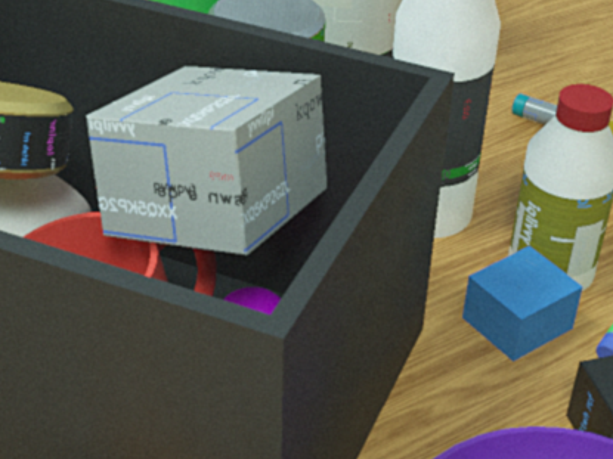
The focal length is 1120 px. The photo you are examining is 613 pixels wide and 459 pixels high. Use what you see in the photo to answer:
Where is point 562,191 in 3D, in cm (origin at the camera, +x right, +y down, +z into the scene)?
(14.2, -2.1, 62.1)

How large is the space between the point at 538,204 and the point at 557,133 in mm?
43

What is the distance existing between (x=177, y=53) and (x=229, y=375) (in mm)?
228

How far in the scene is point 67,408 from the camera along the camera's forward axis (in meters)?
0.47

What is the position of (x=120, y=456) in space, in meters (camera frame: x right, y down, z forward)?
(-0.079, 0.096, 0.476)

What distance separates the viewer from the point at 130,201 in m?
0.50

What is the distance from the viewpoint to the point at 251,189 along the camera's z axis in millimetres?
486

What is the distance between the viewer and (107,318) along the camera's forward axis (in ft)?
1.39

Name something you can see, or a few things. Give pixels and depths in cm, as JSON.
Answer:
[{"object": "block", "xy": [522, 303], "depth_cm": 61.3}, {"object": "bottle", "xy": [569, 183], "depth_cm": 61.6}]

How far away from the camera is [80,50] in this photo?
612 millimetres

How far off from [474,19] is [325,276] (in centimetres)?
25.4

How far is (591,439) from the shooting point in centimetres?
52.3

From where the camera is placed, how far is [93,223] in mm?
544

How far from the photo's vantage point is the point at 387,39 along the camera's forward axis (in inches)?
31.59
